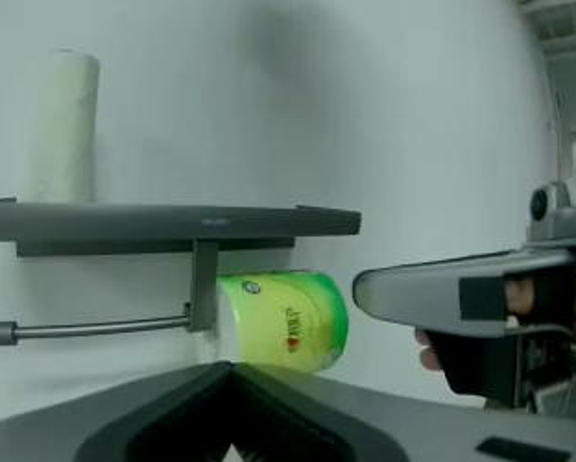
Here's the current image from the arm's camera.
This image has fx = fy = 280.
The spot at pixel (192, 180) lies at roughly 24.7 centimetres from the camera.
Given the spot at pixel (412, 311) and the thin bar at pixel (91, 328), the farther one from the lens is the thin bar at pixel (91, 328).
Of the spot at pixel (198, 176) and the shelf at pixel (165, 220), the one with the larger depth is the spot at pixel (198, 176).
